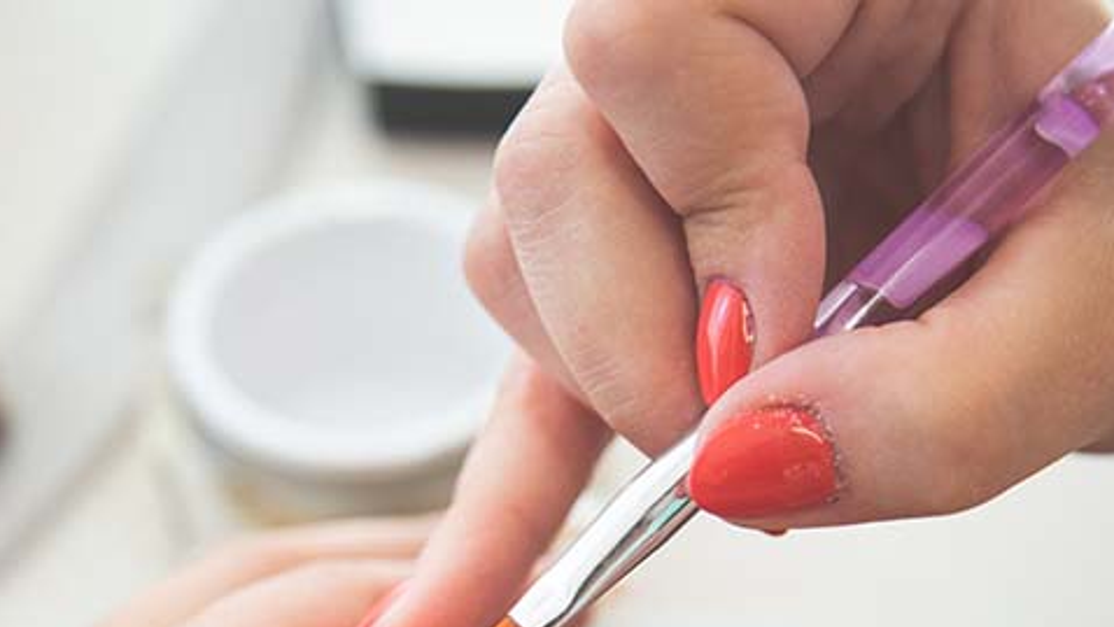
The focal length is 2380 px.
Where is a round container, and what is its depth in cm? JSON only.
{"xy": [336, 350], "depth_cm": 36.1}
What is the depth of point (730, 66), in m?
0.254
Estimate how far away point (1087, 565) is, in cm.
36.4
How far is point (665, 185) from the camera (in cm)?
26.1
